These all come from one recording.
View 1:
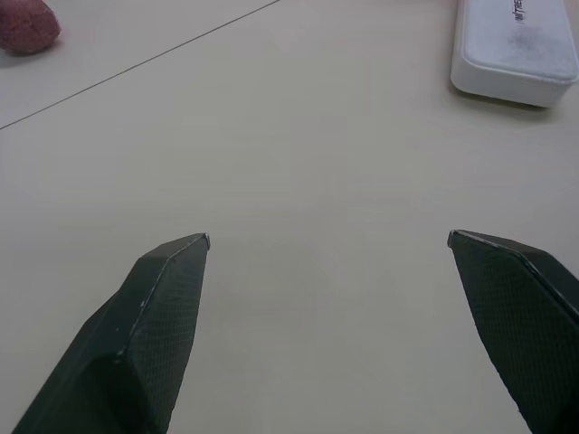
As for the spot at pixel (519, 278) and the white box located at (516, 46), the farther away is the white box located at (516, 46).
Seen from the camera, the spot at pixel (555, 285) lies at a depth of 64 mm.
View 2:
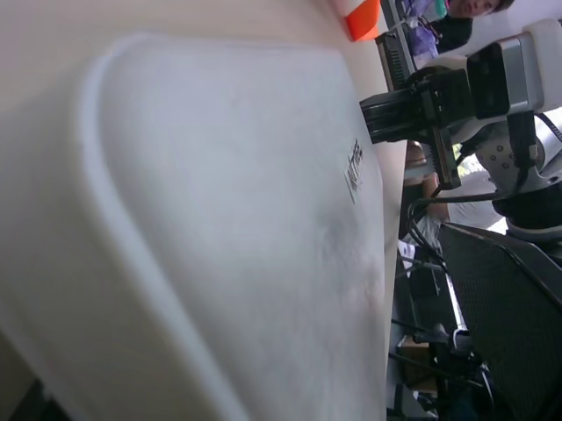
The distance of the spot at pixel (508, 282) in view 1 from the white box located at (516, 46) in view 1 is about 242 mm.
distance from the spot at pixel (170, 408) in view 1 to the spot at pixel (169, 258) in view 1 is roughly 29 mm
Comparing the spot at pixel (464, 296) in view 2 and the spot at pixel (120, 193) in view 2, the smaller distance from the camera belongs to the spot at pixel (120, 193) in view 2.
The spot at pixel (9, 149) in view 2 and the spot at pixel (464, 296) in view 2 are 105 mm apart.
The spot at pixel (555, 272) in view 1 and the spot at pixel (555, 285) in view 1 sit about 5 mm from each other.
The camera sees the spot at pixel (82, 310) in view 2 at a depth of 65 mm.
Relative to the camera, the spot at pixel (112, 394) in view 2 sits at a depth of 66 mm.
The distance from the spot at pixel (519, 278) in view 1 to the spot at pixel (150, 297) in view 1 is 71 mm.
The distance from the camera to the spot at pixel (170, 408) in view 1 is 69 mm.
